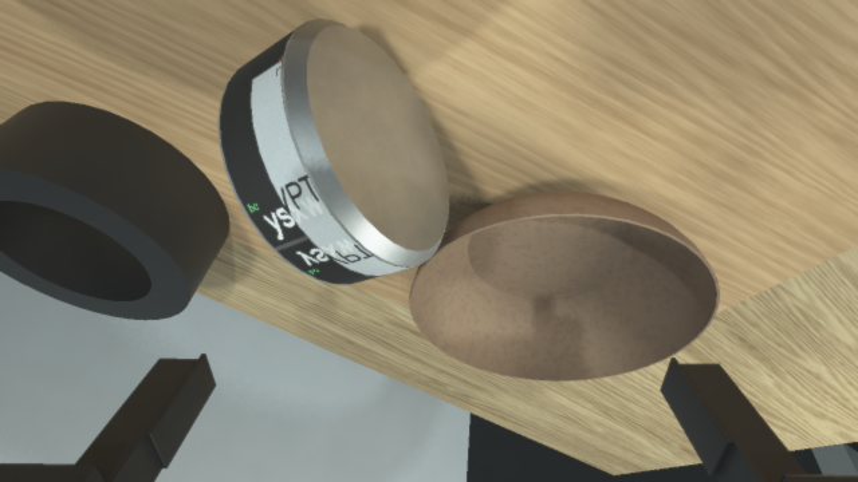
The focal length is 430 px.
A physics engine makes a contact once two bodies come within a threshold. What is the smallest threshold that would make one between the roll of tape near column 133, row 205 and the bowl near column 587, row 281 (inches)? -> 4
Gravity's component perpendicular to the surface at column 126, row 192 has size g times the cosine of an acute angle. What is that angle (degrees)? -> 90
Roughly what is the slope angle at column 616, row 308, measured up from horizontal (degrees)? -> 47
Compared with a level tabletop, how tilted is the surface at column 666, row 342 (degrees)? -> 75
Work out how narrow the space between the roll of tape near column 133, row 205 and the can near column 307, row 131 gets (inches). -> 4
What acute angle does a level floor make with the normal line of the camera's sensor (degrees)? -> 42
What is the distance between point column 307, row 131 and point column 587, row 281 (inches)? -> 7
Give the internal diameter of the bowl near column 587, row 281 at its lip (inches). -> 5
